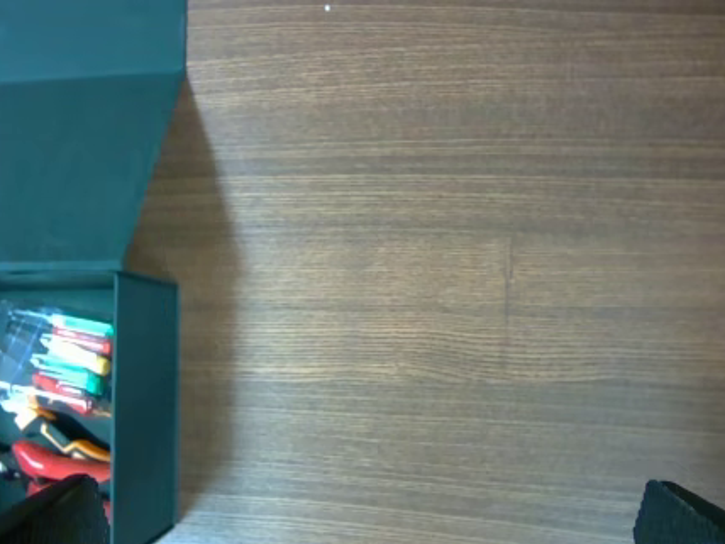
tcp to the lid along the approach axis, how far
Tell me briefly. 292 mm forward.
Lateral shift needed to align the end effector with the lid? Answer in a sentence. It's 247 mm left.
